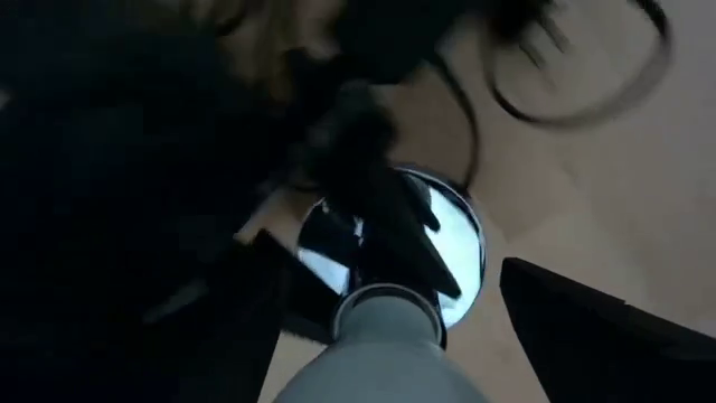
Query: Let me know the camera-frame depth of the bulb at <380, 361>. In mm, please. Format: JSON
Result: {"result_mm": 73}
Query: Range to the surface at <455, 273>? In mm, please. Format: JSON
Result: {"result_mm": 165}
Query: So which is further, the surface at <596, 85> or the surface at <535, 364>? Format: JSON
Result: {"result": "surface at <596, 85>"}
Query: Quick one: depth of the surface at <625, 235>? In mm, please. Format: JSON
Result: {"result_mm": 186}
